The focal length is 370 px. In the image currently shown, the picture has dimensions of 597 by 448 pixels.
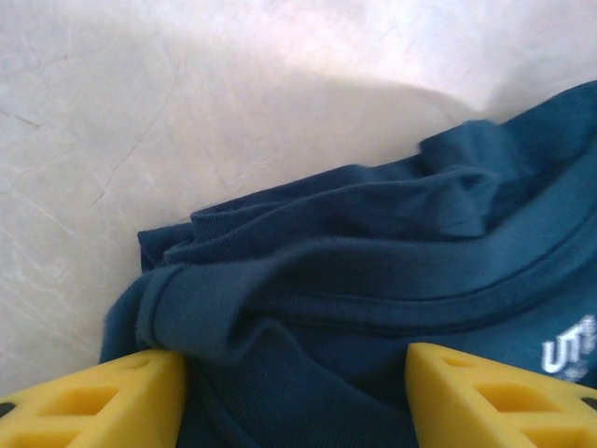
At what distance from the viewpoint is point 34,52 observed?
0.091 metres

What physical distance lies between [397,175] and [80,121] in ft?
0.301

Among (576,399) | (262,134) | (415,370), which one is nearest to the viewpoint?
(576,399)

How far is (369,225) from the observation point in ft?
0.324

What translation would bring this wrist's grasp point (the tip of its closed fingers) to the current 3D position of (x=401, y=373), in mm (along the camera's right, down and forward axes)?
(27, 3, 1)

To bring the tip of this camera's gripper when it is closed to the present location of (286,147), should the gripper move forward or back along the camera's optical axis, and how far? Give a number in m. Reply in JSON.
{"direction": "forward", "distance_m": 0.026}

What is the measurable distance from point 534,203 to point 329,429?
90mm

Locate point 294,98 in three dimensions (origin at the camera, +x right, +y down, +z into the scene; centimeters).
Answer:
(0.0, -4.2, 12.0)

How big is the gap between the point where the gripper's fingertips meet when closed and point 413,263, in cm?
4.0

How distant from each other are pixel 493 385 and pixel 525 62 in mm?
164

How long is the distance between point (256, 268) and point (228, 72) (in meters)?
0.064

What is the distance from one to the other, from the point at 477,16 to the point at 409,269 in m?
0.131

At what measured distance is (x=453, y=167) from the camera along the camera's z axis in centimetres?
11.2

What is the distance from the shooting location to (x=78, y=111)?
0.094 metres

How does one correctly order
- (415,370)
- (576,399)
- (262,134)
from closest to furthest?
1. (576,399)
2. (415,370)
3. (262,134)

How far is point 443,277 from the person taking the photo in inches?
3.78

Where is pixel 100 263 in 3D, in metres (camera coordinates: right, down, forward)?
(-0.050, 0.010, 0.095)

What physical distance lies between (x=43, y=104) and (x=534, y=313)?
0.139 metres

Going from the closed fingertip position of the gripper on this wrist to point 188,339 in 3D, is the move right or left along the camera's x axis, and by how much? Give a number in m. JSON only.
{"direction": "left", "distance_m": 0.023}

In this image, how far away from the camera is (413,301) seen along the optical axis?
0.094 meters

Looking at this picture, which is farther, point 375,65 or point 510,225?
point 375,65

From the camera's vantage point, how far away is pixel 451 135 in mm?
121

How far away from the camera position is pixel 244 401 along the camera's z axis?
3.18 inches

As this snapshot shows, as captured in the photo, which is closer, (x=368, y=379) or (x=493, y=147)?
(x=368, y=379)

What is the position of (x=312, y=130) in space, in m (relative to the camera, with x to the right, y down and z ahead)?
(0.007, -0.032, 0.123)

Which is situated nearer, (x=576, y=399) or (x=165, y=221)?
(x=576, y=399)

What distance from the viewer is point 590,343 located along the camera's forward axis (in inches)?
3.95
